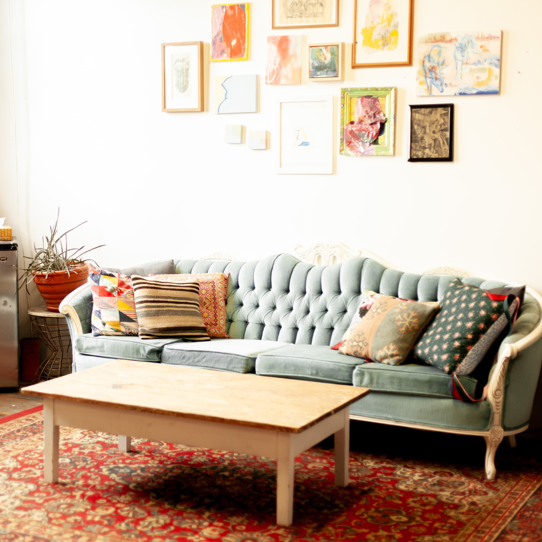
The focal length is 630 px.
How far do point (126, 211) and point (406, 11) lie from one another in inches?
87.7

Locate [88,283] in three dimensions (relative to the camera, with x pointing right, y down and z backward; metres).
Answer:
(-1.13, 0.08, -3.91)

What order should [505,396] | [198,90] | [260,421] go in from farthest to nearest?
[198,90], [505,396], [260,421]

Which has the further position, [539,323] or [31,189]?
[31,189]

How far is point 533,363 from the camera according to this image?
2.94 m

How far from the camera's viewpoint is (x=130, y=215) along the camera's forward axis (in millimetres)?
4422

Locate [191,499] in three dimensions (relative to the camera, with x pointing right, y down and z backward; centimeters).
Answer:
(-31, 90, -250)

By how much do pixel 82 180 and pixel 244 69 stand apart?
143 cm

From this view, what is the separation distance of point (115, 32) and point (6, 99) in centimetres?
97

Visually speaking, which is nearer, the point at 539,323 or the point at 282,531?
the point at 282,531

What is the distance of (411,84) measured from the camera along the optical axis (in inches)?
143

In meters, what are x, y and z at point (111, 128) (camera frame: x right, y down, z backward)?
(-1.11, -0.99, -4.41)

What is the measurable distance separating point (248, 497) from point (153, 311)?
1.36 meters

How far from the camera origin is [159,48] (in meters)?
4.21

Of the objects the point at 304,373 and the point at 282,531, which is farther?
the point at 304,373

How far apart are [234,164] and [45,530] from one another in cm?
254

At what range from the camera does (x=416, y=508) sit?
244 centimetres

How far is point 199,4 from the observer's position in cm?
409

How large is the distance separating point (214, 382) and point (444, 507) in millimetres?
1039

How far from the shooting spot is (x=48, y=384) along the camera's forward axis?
2.65 meters

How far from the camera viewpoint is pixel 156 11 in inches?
165

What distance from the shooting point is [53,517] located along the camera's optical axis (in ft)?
7.59

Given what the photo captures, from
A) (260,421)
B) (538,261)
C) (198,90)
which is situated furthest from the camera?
(198,90)
